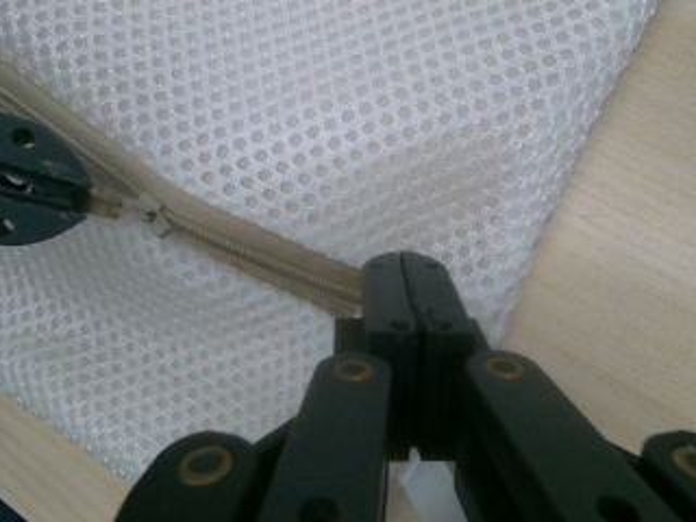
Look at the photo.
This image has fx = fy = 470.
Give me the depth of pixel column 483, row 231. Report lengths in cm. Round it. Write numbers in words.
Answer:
Eleven centimetres
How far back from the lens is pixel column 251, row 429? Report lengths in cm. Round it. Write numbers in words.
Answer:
Ten centimetres
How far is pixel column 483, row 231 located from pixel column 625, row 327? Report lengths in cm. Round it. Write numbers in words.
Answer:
Four centimetres
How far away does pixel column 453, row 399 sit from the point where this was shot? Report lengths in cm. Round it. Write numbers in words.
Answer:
Seven centimetres
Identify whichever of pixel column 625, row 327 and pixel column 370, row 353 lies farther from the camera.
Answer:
Pixel column 625, row 327
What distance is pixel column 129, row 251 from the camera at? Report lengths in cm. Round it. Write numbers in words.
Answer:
Twelve centimetres
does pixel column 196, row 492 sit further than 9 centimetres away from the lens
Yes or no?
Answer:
No
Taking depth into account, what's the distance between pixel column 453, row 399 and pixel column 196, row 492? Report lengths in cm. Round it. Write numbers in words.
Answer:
Four centimetres
